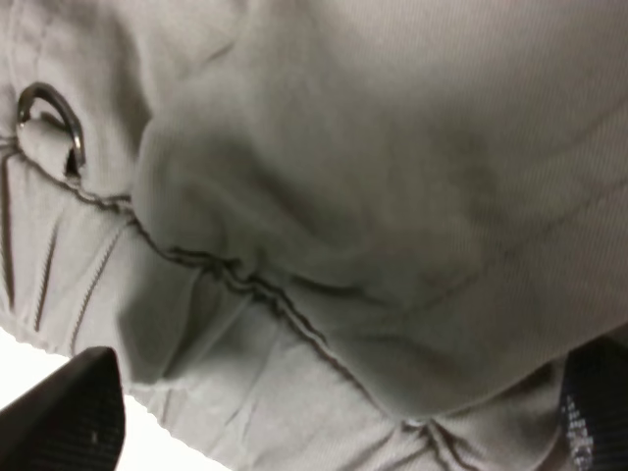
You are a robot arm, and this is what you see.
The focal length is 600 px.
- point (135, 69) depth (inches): 5.1
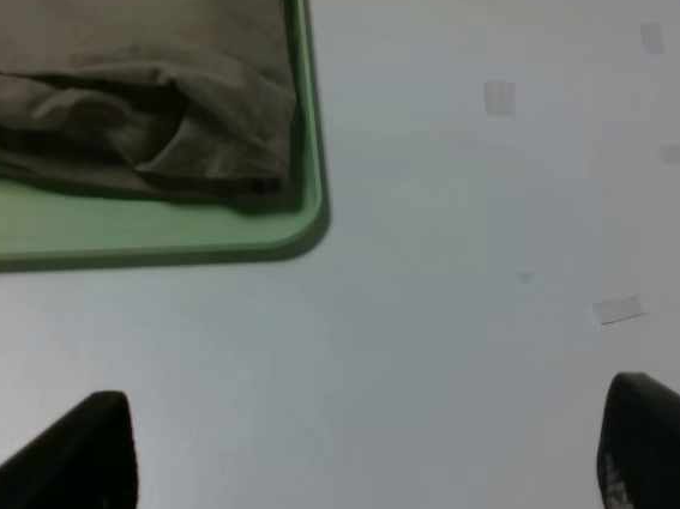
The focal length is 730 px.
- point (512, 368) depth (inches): 14.9
